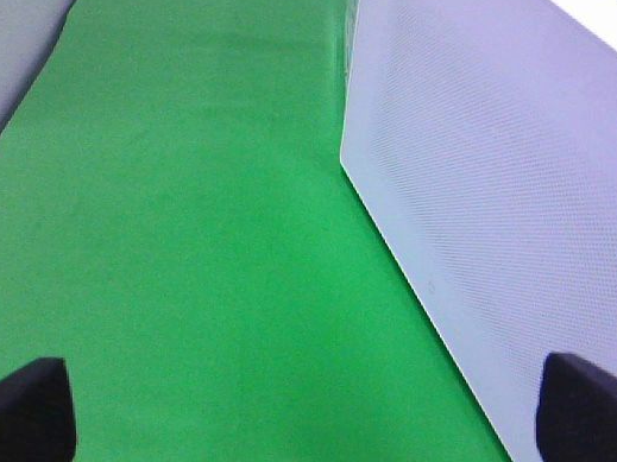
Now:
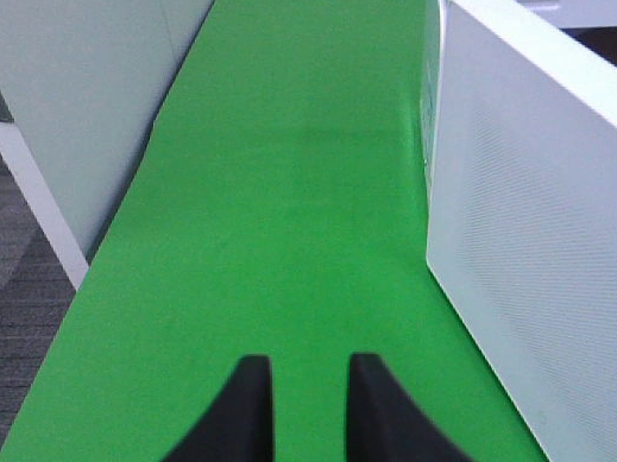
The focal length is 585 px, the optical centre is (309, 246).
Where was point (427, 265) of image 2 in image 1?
[340, 163]
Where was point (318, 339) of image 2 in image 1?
[230, 228]
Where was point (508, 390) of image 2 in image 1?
[407, 275]
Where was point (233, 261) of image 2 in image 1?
[147, 154]
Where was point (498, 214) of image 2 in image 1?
[408, 95]
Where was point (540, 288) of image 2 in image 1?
[440, 162]
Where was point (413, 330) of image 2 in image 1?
[323, 223]
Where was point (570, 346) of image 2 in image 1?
[462, 215]
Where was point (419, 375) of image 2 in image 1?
[326, 262]
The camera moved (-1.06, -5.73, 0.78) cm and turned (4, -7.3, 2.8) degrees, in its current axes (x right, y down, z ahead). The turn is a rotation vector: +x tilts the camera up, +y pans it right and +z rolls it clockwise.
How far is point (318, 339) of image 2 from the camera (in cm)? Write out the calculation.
Same point in image 1: (230, 228)
Lens distortion: small
Corrected for the turn = (230, 228) rotated by (-4, 7.3, -2.8) degrees = (305, 271)
Parallax in y = 271 − 339 = -68 px
Pixels from centre = 271 − 246 = 25 px
Depth = (focal length × move down − pixels from centre × move ahead) ÷ parallax = (585 × (-5.73) − 25 × 0.78) ÷ (-68) = (-3352.05 − 19.5) ÷ (-68) = -3371.55 ÷ (-68) = 49.6 cm
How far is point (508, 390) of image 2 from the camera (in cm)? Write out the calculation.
Same point in image 1: (407, 275)
Lens distortion: small
Corrected for the turn = (407, 275) rotated by (-4, 7.3, -2.8) degrees = (489, 311)
Parallax in y = 311 − 390 = -79 px
Pixels from centre = 311 − 246 = 65 px
Depth = (focal length × move down − pixels from centre × move ahead) ÷ parallax = (585 × (-5.73) − 65 × 0.78) ÷ (-79) = (-3352.05 − 50.7) ÷ (-79) = -3402.75 ÷ (-79) = 43.1 cm
